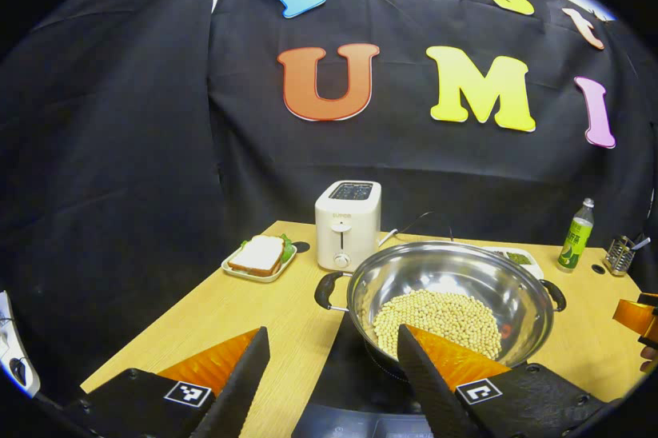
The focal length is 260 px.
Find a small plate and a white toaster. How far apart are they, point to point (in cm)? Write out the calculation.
Small plate: at (233, 272), depth ≈ 49.8 cm
White toaster: at (348, 206), depth ≈ 47.9 cm
Gap in the image plane ≈ 28.3 cm
Depth gap = 49.8 - 47.9 = 1.9 cm
Distance = √(gap in the image plane² + depth gap²) = √(28.3² + 1.9²) = 28.4 cm
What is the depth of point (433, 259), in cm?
38.0
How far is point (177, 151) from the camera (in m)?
0.67
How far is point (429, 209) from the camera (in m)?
0.75
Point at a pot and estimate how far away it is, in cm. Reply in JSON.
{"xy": [440, 266], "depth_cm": 37.8}
